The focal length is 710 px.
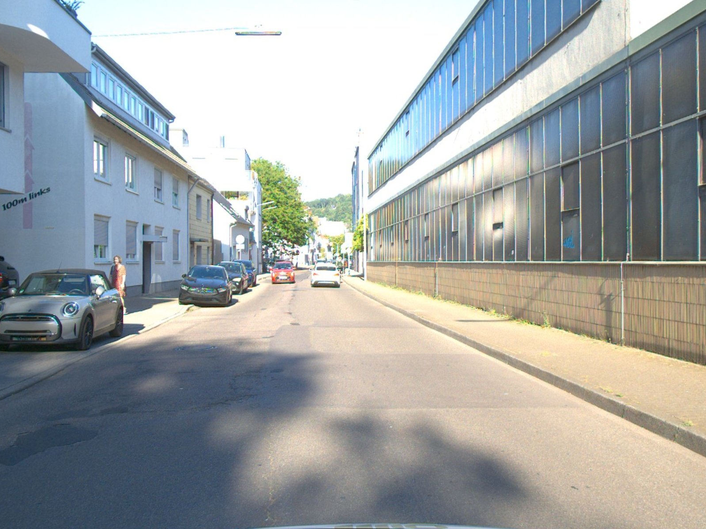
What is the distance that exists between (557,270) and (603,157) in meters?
2.81

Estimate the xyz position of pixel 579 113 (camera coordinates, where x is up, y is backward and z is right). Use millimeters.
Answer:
(2733, -13515, 4303)

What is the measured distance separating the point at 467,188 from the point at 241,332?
958cm

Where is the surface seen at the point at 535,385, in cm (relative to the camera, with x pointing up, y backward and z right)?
(-150, -928, 238)

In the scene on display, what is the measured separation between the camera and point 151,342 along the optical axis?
14.8m

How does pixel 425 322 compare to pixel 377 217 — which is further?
pixel 377 217

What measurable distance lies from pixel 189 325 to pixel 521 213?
9.02 meters

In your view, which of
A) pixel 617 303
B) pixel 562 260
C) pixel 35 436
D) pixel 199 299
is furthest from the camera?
pixel 199 299

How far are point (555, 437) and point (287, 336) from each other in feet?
29.7

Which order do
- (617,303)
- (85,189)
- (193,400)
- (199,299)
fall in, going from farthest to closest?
(199,299) → (85,189) → (617,303) → (193,400)

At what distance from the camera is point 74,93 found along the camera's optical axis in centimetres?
2337

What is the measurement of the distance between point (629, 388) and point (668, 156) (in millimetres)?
4087

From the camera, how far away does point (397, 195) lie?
3727 cm

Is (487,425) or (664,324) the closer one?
(487,425)

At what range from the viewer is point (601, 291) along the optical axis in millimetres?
12665

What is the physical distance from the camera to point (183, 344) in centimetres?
1421

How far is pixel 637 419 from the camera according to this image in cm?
719

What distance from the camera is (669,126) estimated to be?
416 inches

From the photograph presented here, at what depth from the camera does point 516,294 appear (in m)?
17.5

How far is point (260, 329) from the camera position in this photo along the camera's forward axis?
664 inches

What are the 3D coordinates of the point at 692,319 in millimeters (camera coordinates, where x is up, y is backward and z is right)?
(-724, -9851, 4686)

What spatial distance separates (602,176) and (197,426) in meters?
8.81

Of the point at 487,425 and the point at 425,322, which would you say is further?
the point at 425,322
